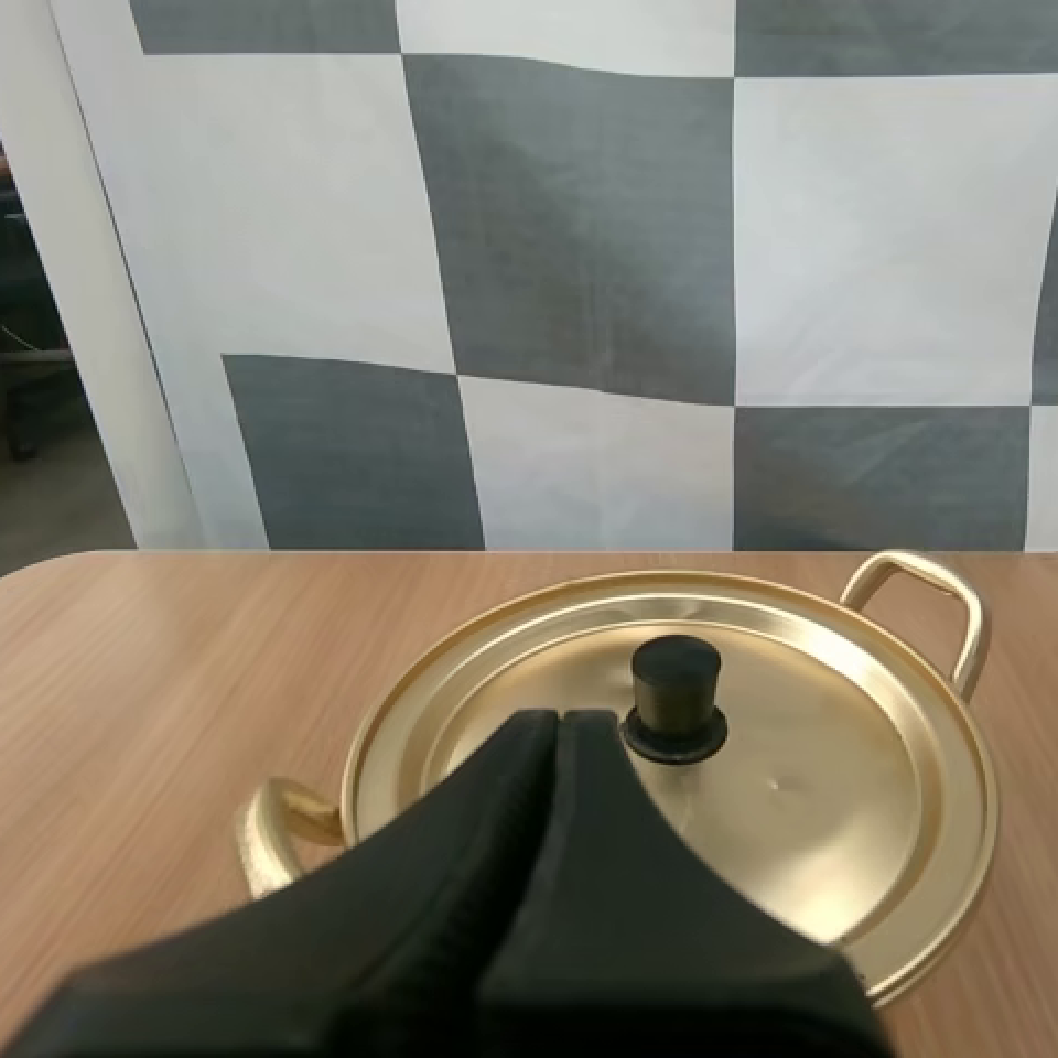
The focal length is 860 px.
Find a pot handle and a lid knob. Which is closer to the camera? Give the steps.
Pot handle: at (285, 810), depth ≈ 19.2 cm
Lid knob: at (673, 726), depth ≈ 22.1 cm
Compare the depths: 19.2 < 22.1
Answer: pot handle
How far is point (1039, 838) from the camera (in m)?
0.289
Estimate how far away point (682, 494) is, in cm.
47.2
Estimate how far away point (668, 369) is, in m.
0.444
